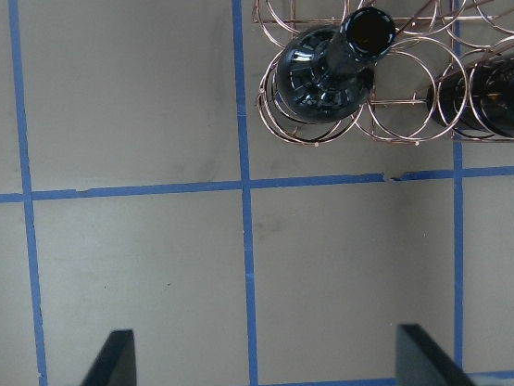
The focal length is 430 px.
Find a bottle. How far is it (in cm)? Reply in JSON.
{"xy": [324, 69], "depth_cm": 27.4}
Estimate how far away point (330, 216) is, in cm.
48.0
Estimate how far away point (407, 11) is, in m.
0.464
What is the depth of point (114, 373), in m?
0.119
